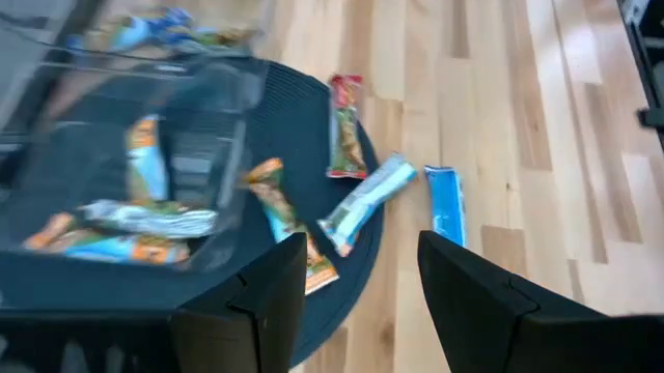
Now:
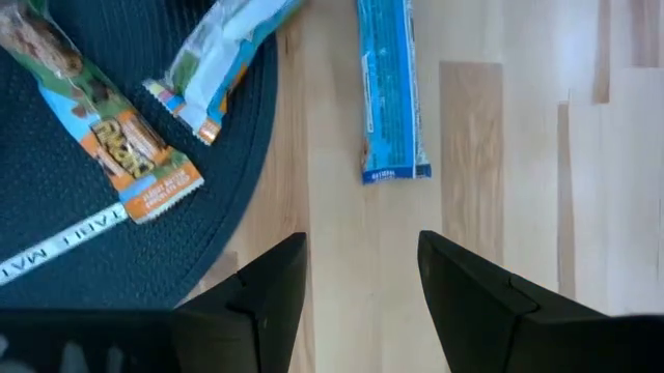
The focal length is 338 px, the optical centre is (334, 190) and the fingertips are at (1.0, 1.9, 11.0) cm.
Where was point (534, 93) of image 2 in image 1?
[549, 251]
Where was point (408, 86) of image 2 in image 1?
[461, 237]
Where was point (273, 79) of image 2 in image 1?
[381, 226]
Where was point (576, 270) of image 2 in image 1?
out of view
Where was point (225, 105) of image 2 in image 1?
[356, 236]
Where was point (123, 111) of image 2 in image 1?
[306, 233]
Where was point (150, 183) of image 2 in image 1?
[312, 273]
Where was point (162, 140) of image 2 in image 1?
[321, 251]
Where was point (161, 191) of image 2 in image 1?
[315, 278]
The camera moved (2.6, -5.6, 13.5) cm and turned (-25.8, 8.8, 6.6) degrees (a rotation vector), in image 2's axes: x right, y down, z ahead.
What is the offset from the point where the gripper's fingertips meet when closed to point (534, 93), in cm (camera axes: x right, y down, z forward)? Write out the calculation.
In image 1: (549, 251)
Lens distortion: small
With the camera's turn undone = (549, 251) rotated by (25.8, -8.8, -6.6) degrees = (484, 76)
Disparity in x = 484 - 534 = -50 px
Pixels from centre = 484 - 334 = 150 px
Depth = (focal length × move right - pixels from centre × move ahead) / disparity = (338 × 2.6 - 150 × 13.5) / (-50) = (878.8 - 2025) / (-50) = -1146.2 / (-50) = 22.9 cm
Right of the camera ≈ 13.8 cm
Down from the camera ≈ -6.6 cm
From the fingertips = (right, down, depth) - fingertips = (13.8, -6.6, 22.9) - (1.0, 1.9, 11.0) = (12.8, -8.5, 11.9) cm
Between the fingers? no
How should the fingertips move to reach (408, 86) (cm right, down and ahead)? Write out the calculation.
In image 1: (461, 237)
Lens distortion: small, but the parallax is too slight for a reliable depth
Depth by eye ≈ 19.4 cm
Right of the camera = (x - centre x) × depth / focal length = (408 - 334) × 19.4 / 338 = 4.2 cm
Down from the camera = (y - centre y) × depth / focal length = (86 - 190) × 19.4 / 338 = -6.0 cm
From the fingertips = (right, down, depth) - fingertips = (4.2, -6.0, 19.4) - (1.0, 1.9, 11.0) = (3.2, -7.9, 8.4) cm
Between the fingers? no
